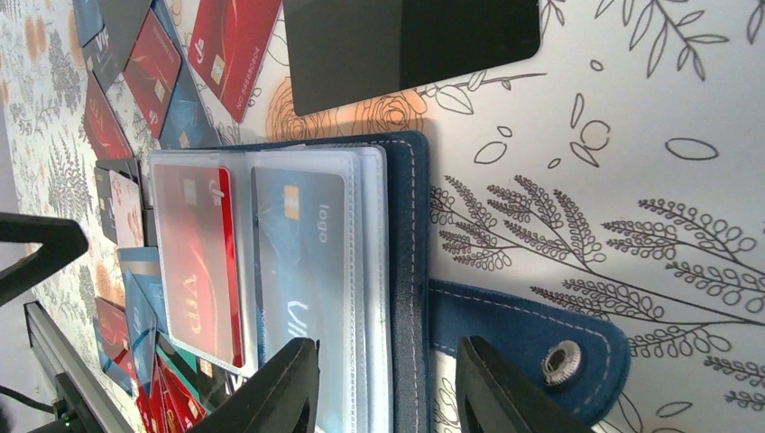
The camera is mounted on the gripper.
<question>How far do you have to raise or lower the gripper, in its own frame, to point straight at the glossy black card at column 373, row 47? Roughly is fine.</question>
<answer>3 in up</answer>
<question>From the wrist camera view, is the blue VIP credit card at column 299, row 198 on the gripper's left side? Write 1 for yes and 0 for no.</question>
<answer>1</answer>
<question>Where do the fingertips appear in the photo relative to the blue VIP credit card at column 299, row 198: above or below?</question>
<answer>below</answer>
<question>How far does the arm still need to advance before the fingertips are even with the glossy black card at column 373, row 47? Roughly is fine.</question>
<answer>about 2 in</answer>
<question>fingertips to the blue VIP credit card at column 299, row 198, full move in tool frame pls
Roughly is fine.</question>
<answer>1 in left, 1 in up, 2 in forward</answer>
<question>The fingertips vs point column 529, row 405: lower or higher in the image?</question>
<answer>higher</answer>
